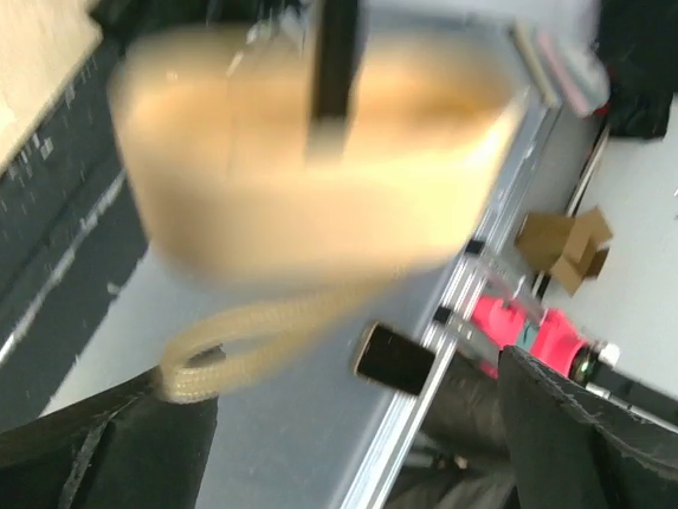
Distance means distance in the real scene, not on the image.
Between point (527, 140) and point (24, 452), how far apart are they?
830 mm

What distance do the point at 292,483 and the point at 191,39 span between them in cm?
47.8

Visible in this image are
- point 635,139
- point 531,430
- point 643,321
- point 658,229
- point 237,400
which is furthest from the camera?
point 635,139

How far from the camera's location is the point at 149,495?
10.1 cm

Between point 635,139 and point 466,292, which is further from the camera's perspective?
point 635,139

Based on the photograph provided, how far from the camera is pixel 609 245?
237.6 cm

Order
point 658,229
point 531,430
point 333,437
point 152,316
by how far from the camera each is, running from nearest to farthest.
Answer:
point 531,430
point 152,316
point 333,437
point 658,229

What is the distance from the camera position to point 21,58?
37.6 centimetres

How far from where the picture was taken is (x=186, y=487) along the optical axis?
0.119 meters

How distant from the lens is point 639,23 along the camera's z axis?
7.67 inches

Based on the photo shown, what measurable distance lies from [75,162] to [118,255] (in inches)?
3.05

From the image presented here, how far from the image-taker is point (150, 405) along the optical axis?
101mm

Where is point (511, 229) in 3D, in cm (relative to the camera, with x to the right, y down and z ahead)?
(28.3, -4.2, 80.9)

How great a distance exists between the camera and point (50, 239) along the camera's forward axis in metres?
0.401

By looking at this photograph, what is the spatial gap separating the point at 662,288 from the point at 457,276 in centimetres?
188.6

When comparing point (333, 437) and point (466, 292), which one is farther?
point (466, 292)

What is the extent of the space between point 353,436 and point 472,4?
21.04 inches

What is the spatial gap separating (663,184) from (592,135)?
47.8cm

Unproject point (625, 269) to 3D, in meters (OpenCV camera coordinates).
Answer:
(1.352, 0.069, 2.272)

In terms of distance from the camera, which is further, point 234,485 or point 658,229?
point 658,229

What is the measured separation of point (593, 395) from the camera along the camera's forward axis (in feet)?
0.315

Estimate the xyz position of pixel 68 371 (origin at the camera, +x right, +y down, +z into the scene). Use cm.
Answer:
(-21.3, 9.3, 42.1)

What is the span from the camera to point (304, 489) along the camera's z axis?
24.01 inches
